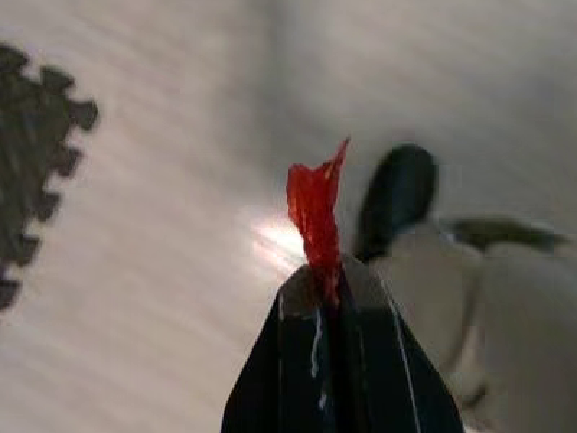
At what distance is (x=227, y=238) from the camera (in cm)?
59.0

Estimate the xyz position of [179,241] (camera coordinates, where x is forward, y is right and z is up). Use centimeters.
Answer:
(59.1, -10.9, -2.5)

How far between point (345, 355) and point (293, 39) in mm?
523

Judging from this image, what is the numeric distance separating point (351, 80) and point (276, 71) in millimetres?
74

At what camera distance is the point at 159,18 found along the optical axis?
56.4 cm

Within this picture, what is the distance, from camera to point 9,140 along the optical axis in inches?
22.42

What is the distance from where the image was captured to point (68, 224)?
58.3cm

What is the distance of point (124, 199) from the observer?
1.907ft

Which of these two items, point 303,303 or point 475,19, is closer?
point 303,303

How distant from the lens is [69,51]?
1.845 ft

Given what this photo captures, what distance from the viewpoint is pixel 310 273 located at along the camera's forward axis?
0.098 metres

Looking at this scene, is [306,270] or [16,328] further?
[16,328]

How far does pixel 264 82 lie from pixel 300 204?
1.612 feet

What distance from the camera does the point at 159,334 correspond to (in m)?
0.605

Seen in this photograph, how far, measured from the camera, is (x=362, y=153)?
22.78 inches

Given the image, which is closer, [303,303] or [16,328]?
[303,303]

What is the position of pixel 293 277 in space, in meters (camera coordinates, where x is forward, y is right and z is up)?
(0.097, 0.001, -0.010)

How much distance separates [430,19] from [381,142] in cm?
12.9

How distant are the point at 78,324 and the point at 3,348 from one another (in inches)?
3.22

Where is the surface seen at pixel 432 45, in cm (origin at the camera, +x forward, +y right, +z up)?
(56.4, 13.9, 16.7)

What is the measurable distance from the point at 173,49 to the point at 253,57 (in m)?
0.078
